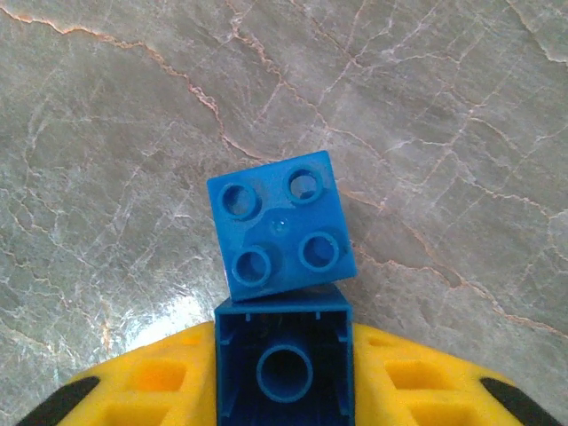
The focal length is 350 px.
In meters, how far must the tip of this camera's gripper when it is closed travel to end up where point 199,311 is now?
0.045

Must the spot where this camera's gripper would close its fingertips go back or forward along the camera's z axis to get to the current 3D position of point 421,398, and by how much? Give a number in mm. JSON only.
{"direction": "back", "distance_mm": 35}

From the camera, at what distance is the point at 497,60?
0.120m

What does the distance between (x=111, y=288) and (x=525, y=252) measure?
14.6 cm

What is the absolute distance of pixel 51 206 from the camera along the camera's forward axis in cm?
13.3

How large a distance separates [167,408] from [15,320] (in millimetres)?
113

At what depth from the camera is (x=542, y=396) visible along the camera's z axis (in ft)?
0.366

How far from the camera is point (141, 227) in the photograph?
129mm

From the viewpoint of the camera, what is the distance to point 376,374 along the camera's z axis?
68mm

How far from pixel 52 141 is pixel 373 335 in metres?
0.136

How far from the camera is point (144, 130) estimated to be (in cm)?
13.1

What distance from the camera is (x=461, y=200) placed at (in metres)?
0.118

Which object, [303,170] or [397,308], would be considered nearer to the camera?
[303,170]

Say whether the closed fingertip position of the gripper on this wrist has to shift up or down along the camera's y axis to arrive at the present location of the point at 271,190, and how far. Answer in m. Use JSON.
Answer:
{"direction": "up", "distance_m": 0.040}

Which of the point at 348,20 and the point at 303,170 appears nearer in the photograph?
the point at 303,170

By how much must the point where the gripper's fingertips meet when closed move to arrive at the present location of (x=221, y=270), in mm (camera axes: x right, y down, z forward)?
(-24, -14, 31)

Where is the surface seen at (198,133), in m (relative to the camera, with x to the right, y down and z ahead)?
(-0.033, -0.028, 0.129)

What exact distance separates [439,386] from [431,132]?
0.083 metres

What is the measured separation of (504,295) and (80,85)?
0.569ft

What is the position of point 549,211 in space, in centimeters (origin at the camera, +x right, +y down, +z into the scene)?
(8.8, 0.1, 11.5)

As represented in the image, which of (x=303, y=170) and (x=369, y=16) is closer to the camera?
(x=303, y=170)

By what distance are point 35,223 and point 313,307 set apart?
0.118m

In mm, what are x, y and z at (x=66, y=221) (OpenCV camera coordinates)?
(-85, 4, 132)

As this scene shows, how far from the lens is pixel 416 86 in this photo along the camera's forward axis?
12.2 centimetres

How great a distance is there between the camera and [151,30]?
0.438ft
